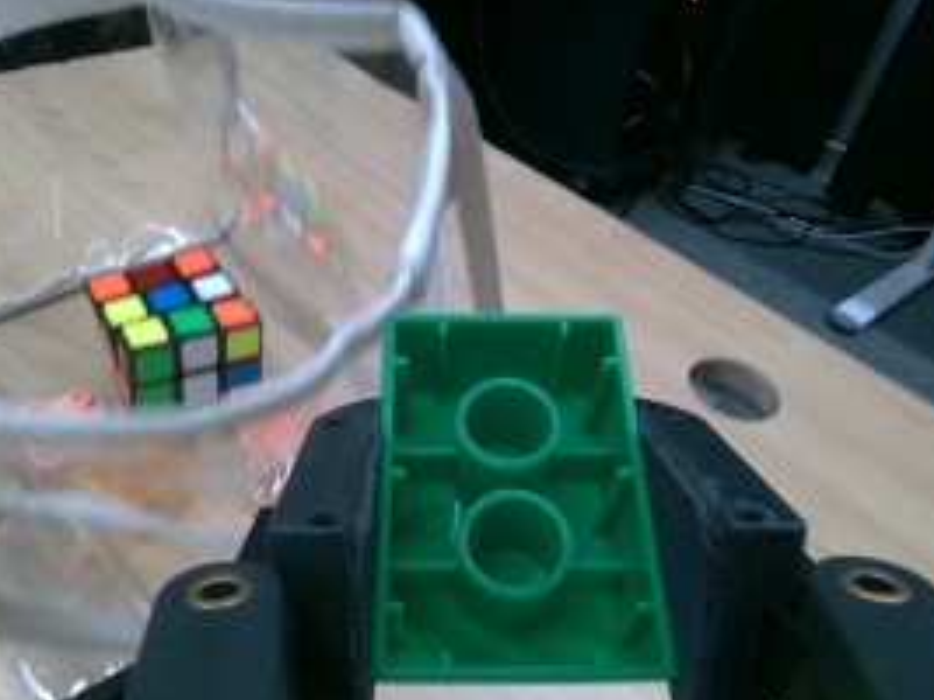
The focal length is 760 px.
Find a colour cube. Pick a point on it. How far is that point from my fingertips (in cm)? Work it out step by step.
Where the fingertips would meet: at (500, 451), depth ≈ 11.2 cm
Colour cube: at (176, 313), depth ≈ 30.9 cm
Ahead = object depth − fingertip depth = 30.9 − 11.2 = 19.7 cm
Right of the fingertips ≈ -11.6 cm
Down from the fingertips ≈ -4.4 cm
Total distance = √(ahead² + right² + down²) = √(19.7² + (-11.6)² + (-4.4)²) = 23.3 cm
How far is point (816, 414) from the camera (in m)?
0.402
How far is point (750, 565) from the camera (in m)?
0.071
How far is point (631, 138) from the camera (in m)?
1.755
